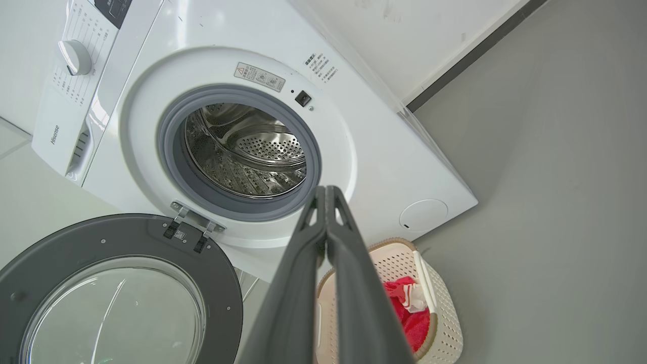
Q1. Checking: how far is the door @ (117, 298) from the spot at (119, 262), in centimetres? Roughly is fine.
A1. 7 cm.

Q2. the depth at the door @ (117, 298), in centimetres? Roughly is fine.
A2. 47 cm.

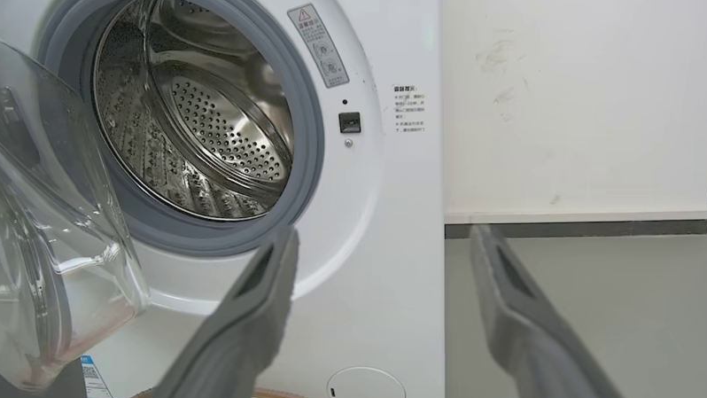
Q3. Checking: how far is the spot at (631, 206) from the spot at (680, 180), in centimetres? Roughly is fine.
A3. 12 cm.

Q4. the depth at the spot at (465, 167), in centimetres? Roughly is fine.
A4. 108 cm.

